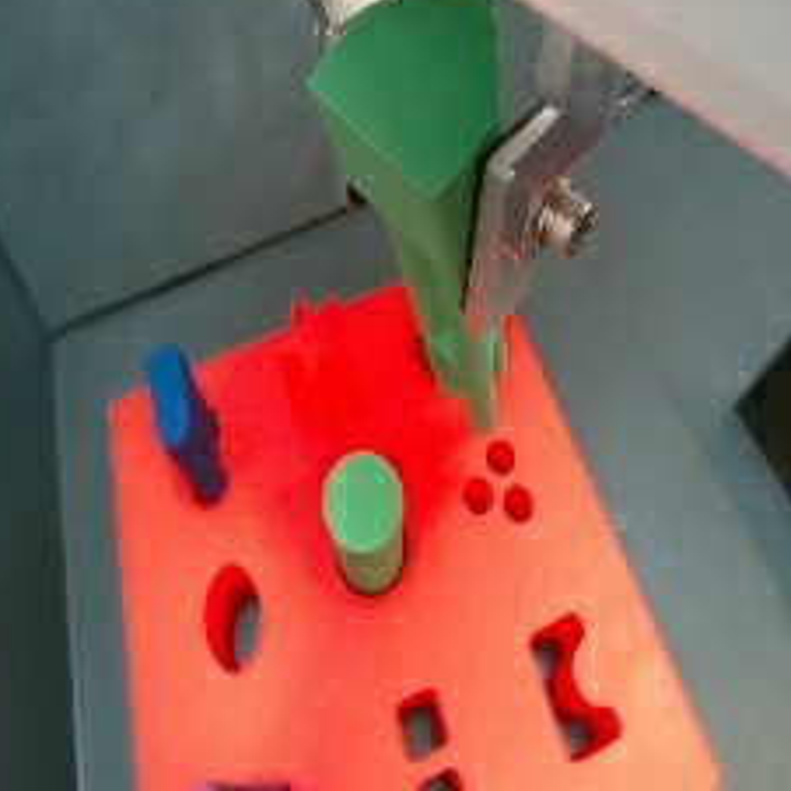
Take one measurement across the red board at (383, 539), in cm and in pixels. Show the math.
Actual size ≈ 24.4 cm
Edges: (120, 539), (614, 539)
Size in pixels = 614 - 120 = 494 px
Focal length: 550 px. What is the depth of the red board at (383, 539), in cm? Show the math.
Distance = focal length * actual size / size in pixels = 550 * 24.4 / 494 = 27.2 cm
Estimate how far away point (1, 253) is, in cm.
36.1
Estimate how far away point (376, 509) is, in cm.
22.5
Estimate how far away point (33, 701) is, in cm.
26.8
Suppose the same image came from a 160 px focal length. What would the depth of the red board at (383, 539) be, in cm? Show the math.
Distance = focal length * actual size / size in pixels = 160 * 24.4 / 494 = 7.9 cm
